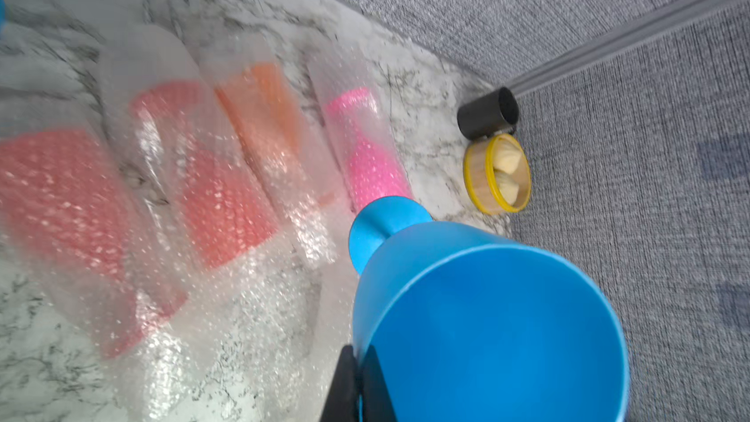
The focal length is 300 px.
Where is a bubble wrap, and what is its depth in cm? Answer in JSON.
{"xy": [346, 88], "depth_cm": 41.0}
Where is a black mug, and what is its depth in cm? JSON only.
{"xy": [488, 115], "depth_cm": 60.8}
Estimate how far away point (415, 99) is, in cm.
59.2
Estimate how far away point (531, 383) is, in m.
0.112
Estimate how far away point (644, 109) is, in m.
0.602
